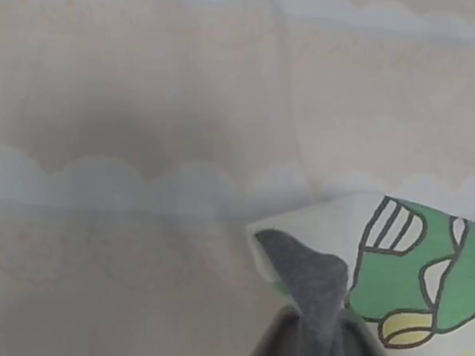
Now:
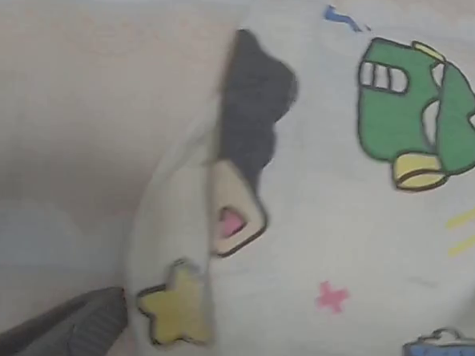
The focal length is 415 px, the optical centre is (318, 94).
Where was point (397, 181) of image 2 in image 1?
moved
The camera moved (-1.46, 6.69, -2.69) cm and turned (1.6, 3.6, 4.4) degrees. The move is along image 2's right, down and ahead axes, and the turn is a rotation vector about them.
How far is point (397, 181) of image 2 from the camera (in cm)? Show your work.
Same point in image 1: it moved, so can't triangulate
Estimated depth ≈ 10.4 cm
